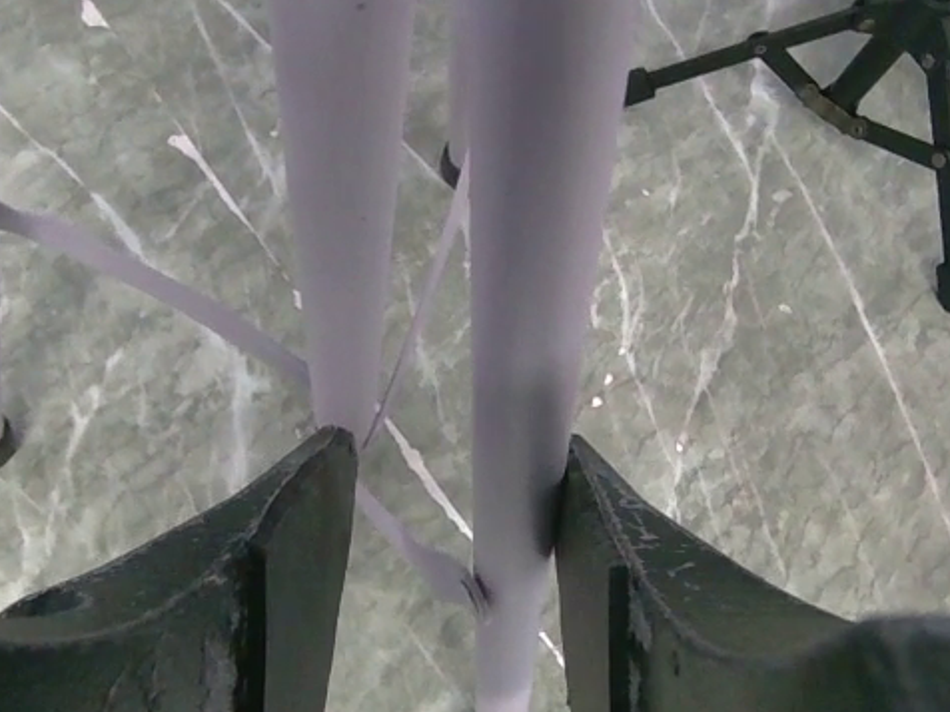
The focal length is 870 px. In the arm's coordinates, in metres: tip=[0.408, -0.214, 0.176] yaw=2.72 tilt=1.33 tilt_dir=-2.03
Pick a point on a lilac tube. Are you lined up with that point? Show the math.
Lilac tube: pixel (543, 64)
Spot straight below the gripper: (451, 445)
Offset right in the picture ≈ 0.000 m
Offset up in the picture ≈ 0.015 m
Picture right, in the arm's axes = (cos(yaw), sin(yaw)) = (cos(2.72), sin(2.72)) = (-0.912, 0.409)
Picture up, in the arm's axes = (-sin(yaw), cos(yaw)) = (-0.409, -0.912)
Move = offset right · picture right + offset up · picture up = 0.000 · (-0.912, 0.409) + 0.015 · (-0.409, -0.912) = (-0.006, -0.014) m
Target = tip + move = (0.408, -0.214) + (-0.006, -0.014) = (0.402, -0.228) m
Length of the move = √((-0.006)² + (-0.014)²) = 0.015 m
Lined up (within 0.02 m)? 0.015 < 0.02, so yes
